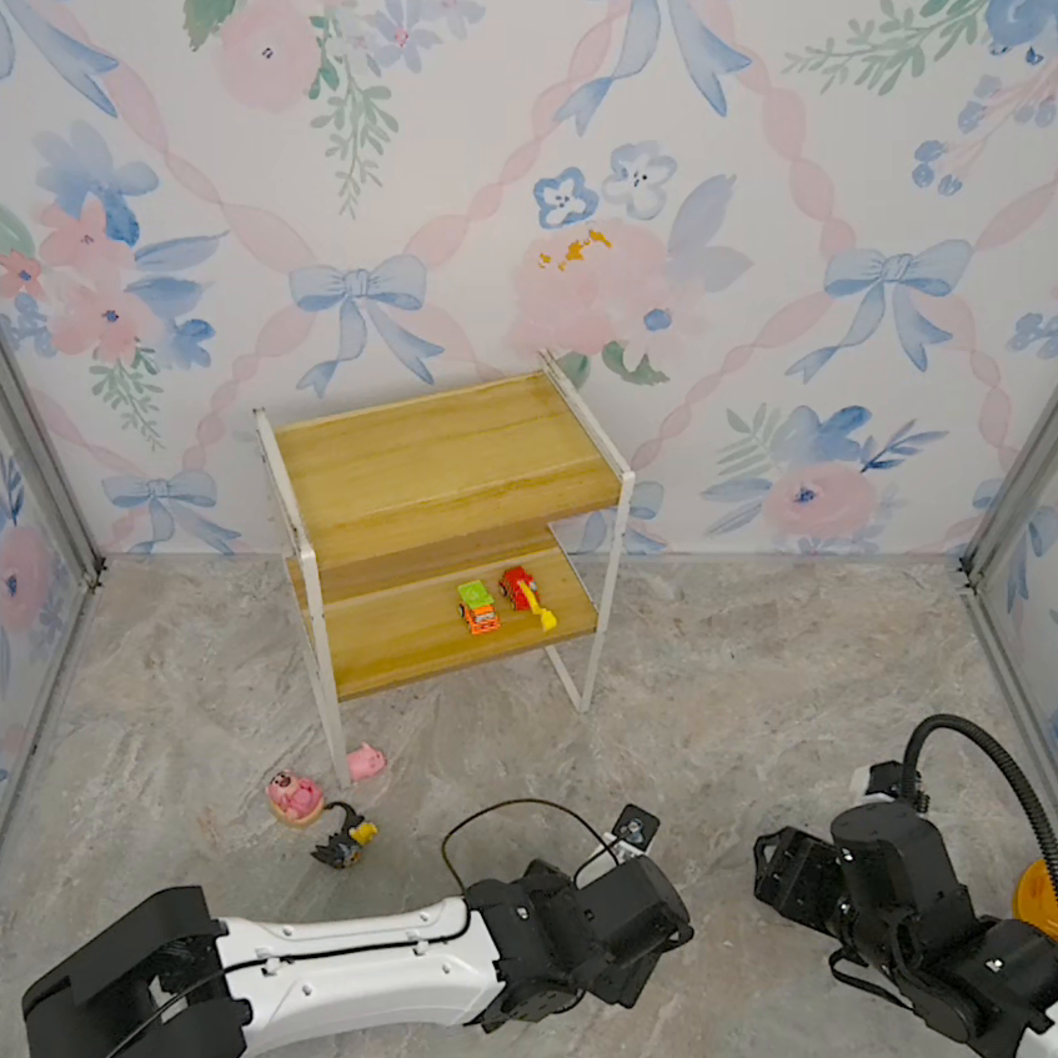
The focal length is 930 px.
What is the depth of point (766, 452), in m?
1.144
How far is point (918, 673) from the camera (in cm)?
112.4
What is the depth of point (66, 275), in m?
0.962
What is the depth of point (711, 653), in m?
1.140
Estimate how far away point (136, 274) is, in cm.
96.1
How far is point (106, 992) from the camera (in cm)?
46.1
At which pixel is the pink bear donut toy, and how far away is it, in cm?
(294, 800), 97.7 cm
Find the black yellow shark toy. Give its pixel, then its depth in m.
(349, 841), 0.946 m
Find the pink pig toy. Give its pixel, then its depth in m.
(365, 762), 1.015 m
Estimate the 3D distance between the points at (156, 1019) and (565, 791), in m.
0.588
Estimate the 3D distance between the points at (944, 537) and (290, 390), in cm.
87.4
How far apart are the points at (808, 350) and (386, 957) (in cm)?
83.7
